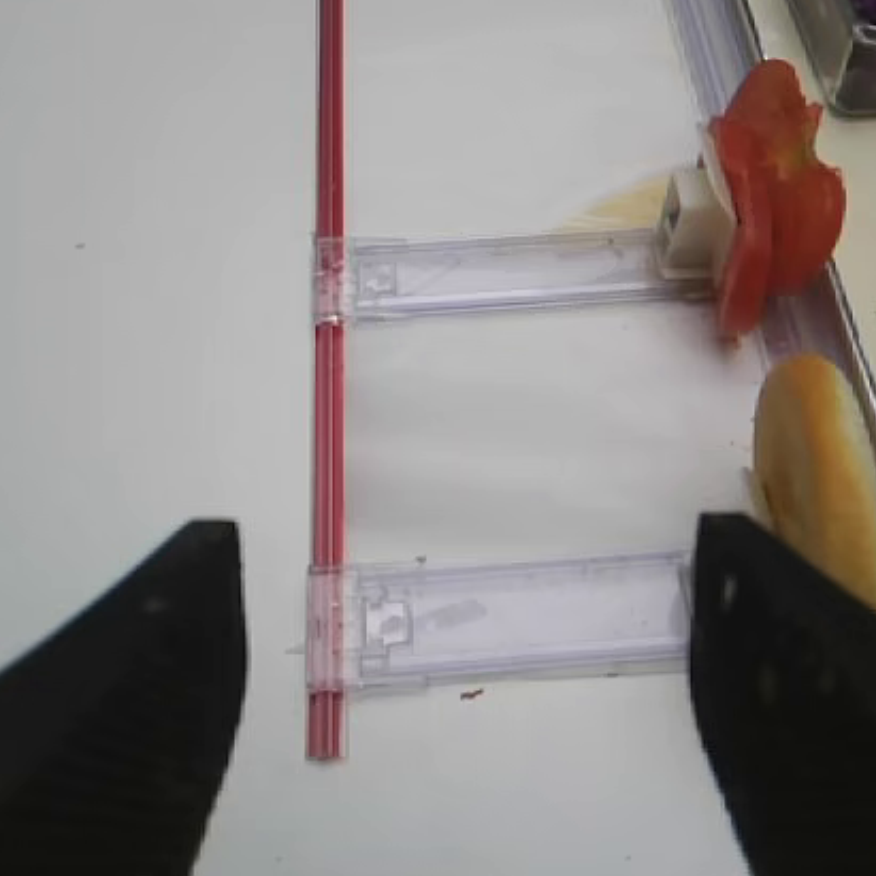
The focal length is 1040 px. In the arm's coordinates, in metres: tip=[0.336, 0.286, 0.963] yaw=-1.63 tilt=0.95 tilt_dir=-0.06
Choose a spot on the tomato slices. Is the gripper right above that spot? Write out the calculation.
Tomato slices: pixel (776, 203)
Going straight down, the gripper lands at: (458, 854)
Gap right in the picture ~ 0.111 m
Gap up in the picture ~ 0.197 m
Picture right, in the arm's axes = (cos(yaw), sin(yaw)) = (cos(-1.63), sin(-1.63)) = (-0.059, -0.998)
Picture up, in the arm's axes = (-sin(yaw), cos(yaw)) = (0.998, -0.059)
Move = gap right * picture right + gap up * picture up = 0.111 * (-0.059, -0.998) + 0.197 * (0.998, -0.059) = (0.190, -0.122) m
New position = tip + move = (0.336, 0.286) + (0.190, -0.122) = (0.526, 0.164) m
Distance to move = sqrt(0.190**2 + (-0.122)**2) = 0.226 m
Lined up (within 0.02 m)? 0.226 >= 0.02, so no
